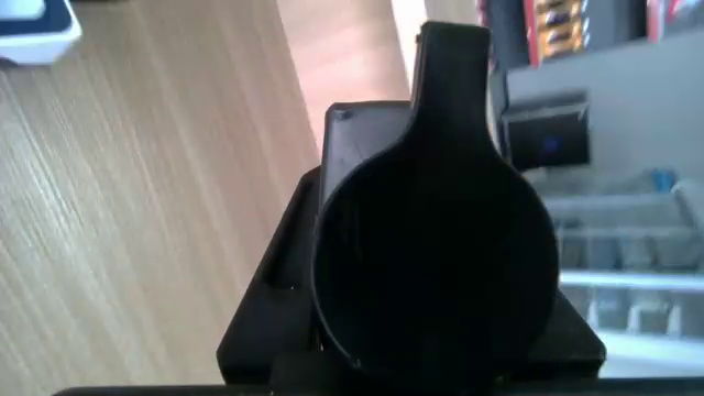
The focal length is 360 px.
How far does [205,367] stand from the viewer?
0.394 m

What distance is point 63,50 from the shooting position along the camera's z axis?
0.290 meters

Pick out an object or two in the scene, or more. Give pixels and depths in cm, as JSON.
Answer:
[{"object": "white scanner", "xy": [32, 26], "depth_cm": 26.1}]
